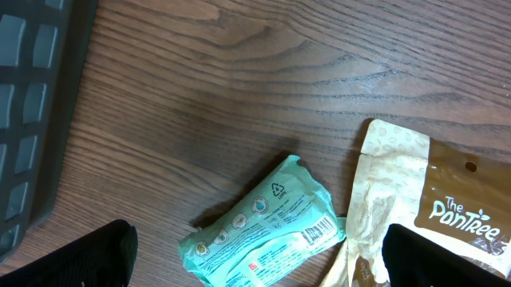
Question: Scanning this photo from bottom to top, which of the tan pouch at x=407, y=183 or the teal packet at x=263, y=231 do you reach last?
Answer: The tan pouch

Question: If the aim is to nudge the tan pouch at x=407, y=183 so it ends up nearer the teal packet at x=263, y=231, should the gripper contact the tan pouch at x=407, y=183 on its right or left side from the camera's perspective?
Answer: Right

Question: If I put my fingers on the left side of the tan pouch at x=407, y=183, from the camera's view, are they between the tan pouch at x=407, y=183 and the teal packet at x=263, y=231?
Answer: Yes

